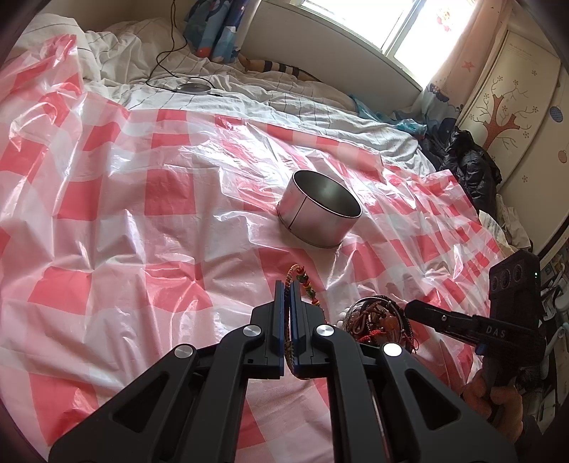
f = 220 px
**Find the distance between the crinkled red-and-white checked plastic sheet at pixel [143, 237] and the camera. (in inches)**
6.9in.

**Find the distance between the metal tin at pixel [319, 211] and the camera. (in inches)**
9.1in.

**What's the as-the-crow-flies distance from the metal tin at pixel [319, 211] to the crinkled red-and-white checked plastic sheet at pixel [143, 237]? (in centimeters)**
18.1cm.

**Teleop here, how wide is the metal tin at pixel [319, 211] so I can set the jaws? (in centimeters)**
8.9cm.

